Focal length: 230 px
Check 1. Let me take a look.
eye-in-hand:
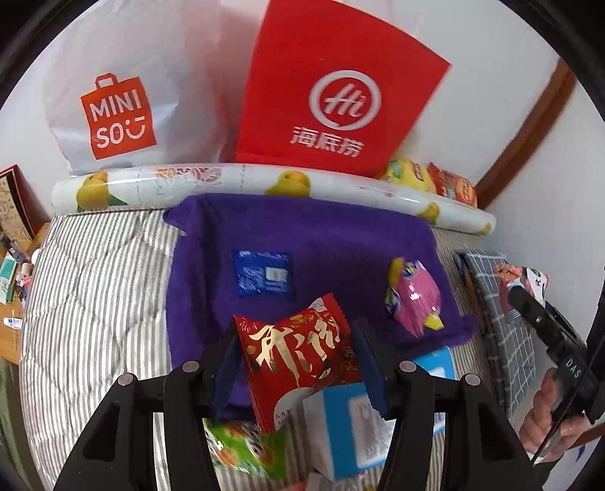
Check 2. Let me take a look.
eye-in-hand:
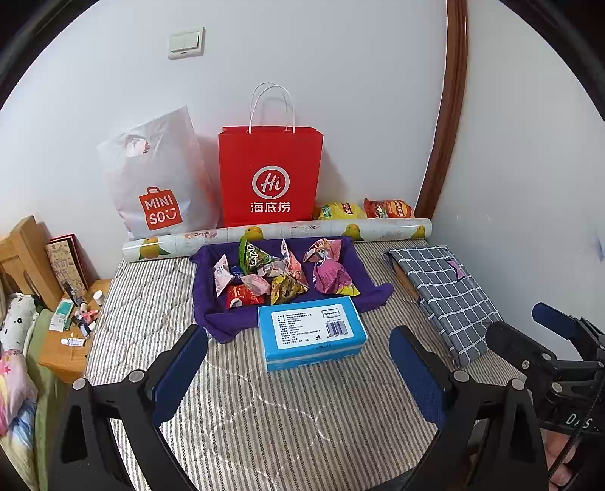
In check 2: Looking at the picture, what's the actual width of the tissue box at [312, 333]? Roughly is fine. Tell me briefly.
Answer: 0.10 m or so.
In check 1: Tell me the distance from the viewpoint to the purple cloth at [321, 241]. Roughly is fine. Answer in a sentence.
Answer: The purple cloth at [321, 241] sits about 0.29 m away.
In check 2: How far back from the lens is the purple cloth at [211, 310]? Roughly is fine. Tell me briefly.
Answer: Around 0.36 m.
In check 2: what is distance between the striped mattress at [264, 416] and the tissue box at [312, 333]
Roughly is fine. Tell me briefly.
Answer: Around 0.14 m.
